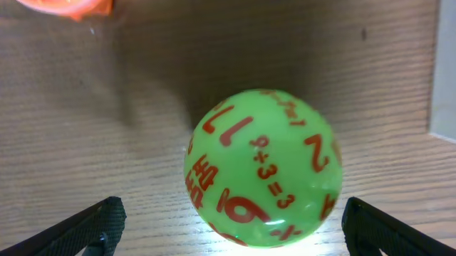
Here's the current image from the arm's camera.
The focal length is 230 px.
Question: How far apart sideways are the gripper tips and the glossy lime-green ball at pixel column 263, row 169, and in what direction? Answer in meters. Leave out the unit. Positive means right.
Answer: 0.011

